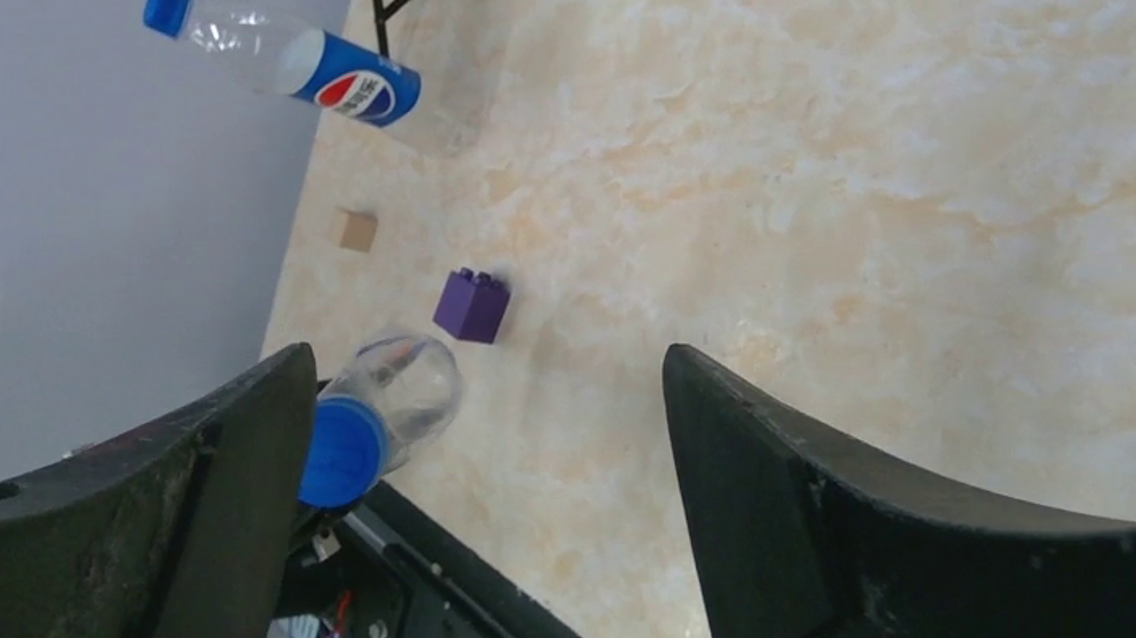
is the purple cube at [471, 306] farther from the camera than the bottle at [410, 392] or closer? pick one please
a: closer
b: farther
b
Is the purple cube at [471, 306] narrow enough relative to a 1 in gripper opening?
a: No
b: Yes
a
